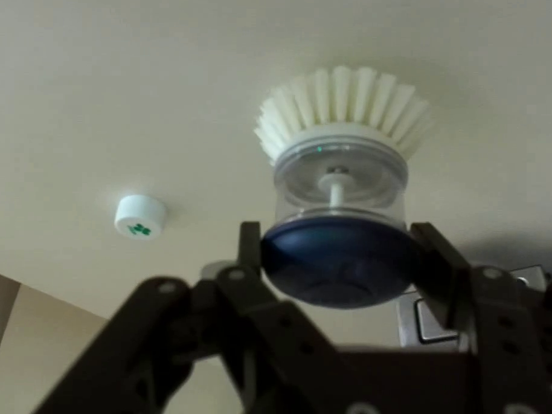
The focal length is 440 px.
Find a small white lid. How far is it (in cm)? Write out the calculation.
Location: (140, 216)
Endpoints: (115, 213), (165, 221)
Apparent size = sqrt((165 - 115)**2 + (221 - 213)**2) = 51 px
Physical size ~ 3.1 cm
Depth = focal length * physical size / apparent size = 440 * 3.1 / 51 = 26.7 cm
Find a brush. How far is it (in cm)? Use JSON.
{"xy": [340, 181], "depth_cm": 15.9}
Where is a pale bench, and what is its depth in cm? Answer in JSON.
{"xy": [20, 118], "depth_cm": 22.5}
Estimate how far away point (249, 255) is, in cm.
13.5
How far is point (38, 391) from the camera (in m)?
0.730
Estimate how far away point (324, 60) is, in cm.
18.4
